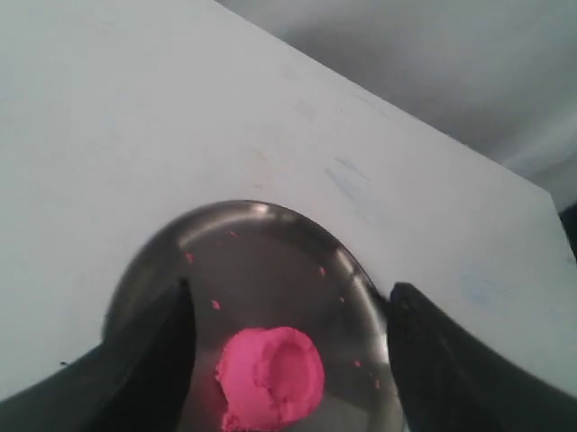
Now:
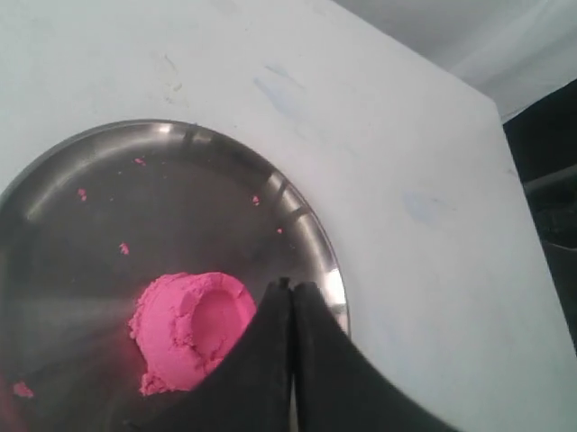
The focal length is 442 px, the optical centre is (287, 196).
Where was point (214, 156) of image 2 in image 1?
[289, 232]
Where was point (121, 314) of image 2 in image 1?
[210, 360]
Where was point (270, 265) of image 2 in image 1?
[332, 330]
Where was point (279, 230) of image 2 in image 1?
[342, 299]
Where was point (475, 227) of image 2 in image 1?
[533, 315]
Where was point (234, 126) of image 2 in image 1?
[306, 208]
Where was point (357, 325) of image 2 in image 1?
hidden
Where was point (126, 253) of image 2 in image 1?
[217, 308]
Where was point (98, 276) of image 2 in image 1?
[198, 324]
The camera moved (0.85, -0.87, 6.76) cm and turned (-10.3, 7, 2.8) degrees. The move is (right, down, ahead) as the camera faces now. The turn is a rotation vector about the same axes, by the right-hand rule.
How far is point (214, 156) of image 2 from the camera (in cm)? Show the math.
Same point in image 1: (289, 232)
Lens distortion: small
With the camera's turn undone = (289, 232) rotated by (10.3, -7, -2.8) degrees = (234, 153)
Disparity in x = 234 - 214 = 20 px
Pixels from centre = 234 - 287 = -53 px
Depth = (focal length * move right - pixels from centre * move ahead) / disparity = (442 * 0.85 - (-53) * 6.76) / 20 = (375.7 - (-358.28)) / 20 = 733.98 / 20 = 36.7 cm
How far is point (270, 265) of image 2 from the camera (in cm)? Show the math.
Same point in image 1: (332, 330)
Lens distortion: small
With the camera's turn undone = (332, 330) rotated by (10.3, -7, -2.8) degrees = (281, 245)
Disparity in y = 245 - 265 = -20 px
Pixels from centre = 245 - 196 = 49 px
Depth = (focal length * move down - pixels from centre * move ahead) / disparity = (442 * (-0.87) - 49 * 6.76) / (-20) = (-384.54 - 331.24) / (-20) = -715.78 / (-20) = 35.8 cm
